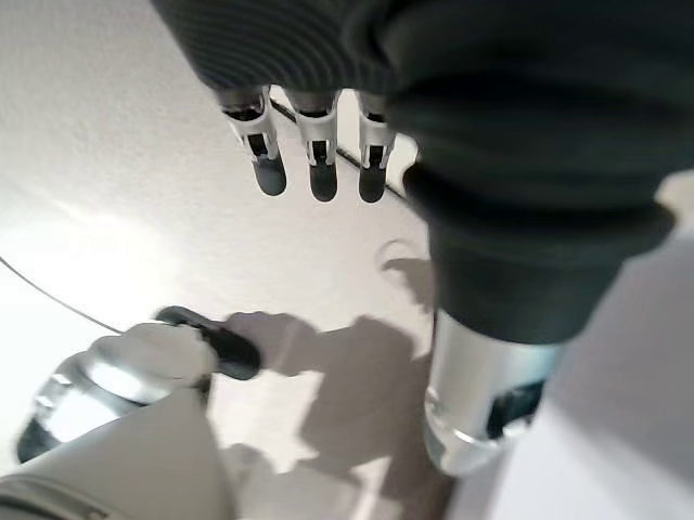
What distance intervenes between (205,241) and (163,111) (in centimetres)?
24.0

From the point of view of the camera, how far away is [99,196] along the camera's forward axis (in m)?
0.56

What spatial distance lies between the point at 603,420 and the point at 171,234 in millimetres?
687

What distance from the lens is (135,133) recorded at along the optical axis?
57.9 centimetres

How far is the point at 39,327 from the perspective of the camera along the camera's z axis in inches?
20.32

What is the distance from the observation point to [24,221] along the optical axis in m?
0.53

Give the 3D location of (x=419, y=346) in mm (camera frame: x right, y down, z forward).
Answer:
(156, 123, 668)

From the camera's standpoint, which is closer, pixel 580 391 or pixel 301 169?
pixel 580 391

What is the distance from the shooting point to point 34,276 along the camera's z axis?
0.52 meters

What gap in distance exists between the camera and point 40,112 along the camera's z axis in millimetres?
549

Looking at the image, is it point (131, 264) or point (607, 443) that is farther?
point (131, 264)

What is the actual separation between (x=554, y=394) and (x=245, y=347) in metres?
0.49

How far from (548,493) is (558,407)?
4.42 inches

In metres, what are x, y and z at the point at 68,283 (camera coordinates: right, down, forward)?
(-0.435, -0.002, 0.533)

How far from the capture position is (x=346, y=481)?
0.61m

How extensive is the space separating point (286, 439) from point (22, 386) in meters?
0.41

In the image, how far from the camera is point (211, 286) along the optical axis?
0.59m

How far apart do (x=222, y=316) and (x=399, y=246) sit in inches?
14.59

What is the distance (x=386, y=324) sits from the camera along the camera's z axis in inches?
25.93

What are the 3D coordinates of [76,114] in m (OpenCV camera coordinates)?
(-0.445, -0.285, 0.562)

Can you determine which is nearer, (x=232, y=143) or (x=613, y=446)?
(x=613, y=446)
